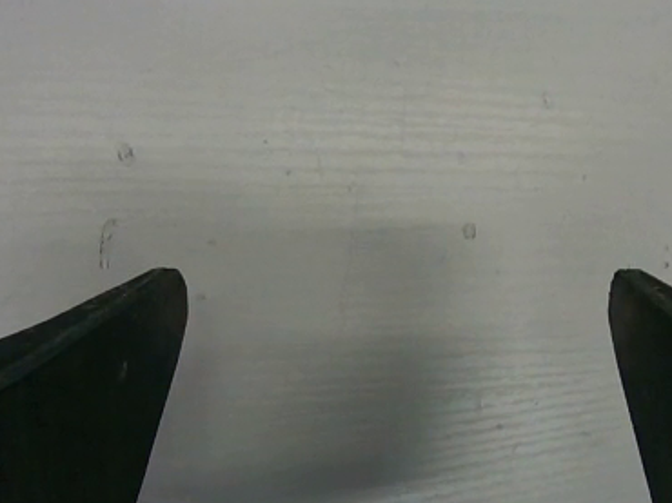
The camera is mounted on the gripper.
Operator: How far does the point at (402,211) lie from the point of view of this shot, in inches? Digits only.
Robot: 7.5
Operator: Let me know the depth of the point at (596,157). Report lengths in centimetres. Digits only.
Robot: 20.2
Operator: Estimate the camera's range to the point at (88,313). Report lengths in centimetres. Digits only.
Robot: 12.1
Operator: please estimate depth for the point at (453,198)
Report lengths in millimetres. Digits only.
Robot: 193
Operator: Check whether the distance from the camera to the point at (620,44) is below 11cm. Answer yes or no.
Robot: no
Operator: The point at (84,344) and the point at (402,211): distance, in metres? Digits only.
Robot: 0.099
